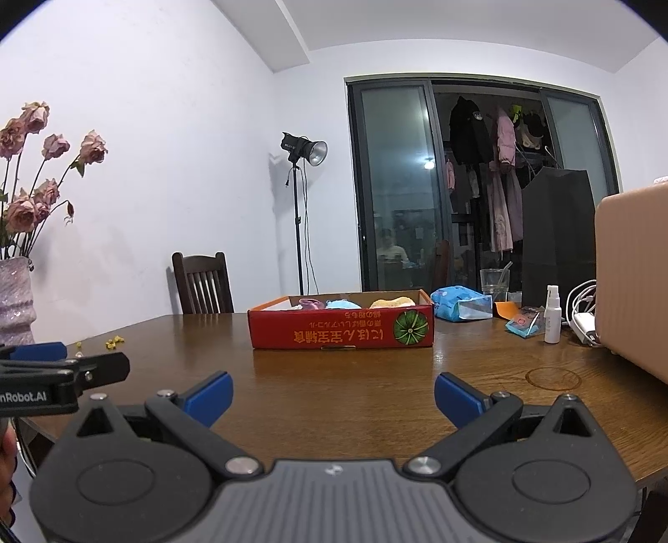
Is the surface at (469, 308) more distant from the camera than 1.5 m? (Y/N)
N
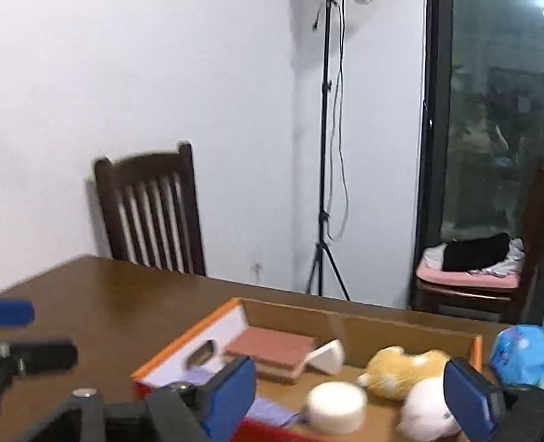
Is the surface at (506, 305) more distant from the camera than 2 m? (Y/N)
N
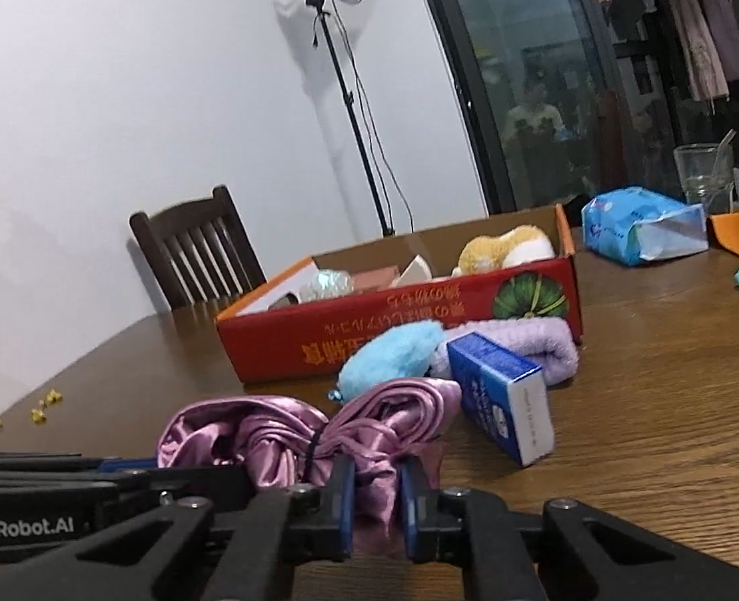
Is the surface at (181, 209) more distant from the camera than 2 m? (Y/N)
N
